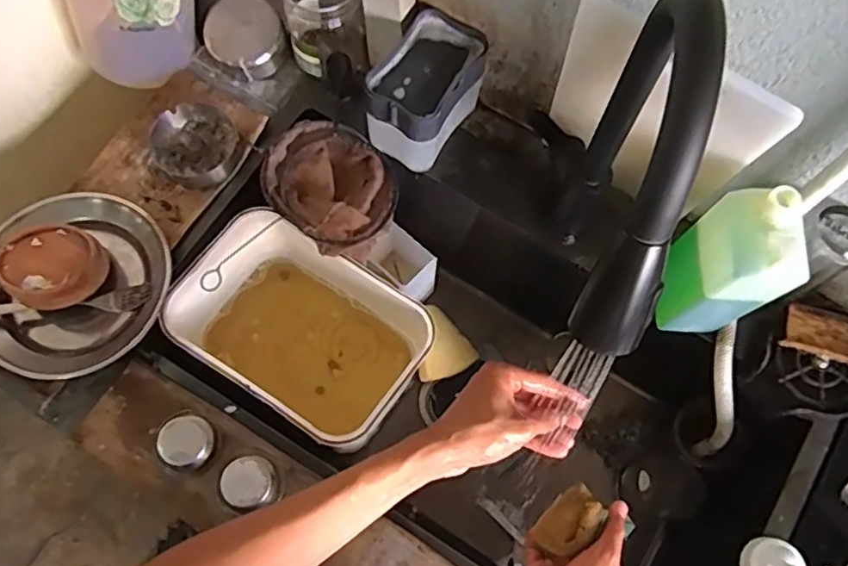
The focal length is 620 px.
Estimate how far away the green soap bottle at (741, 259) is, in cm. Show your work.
Opposite edges: (654, 310), (804, 229)
True size ~ 17.1 cm
Apparent size = sqrt((804 - 654)**2 + (310 - 229)**2) = 170 px
Depth = focal length * true size / apparent size = 620 * 17.1 / 170 = 62.4 cm
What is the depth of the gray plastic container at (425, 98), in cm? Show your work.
Opposite edges: (468, 25), (378, 149)
True size ~ 17.7 cm
Apparent size = sqrt((468 - 378)**2 + (149 - 25)**2) = 153 px
Depth = focal length * true size / apparent size = 620 * 17.7 / 153 = 71.7 cm
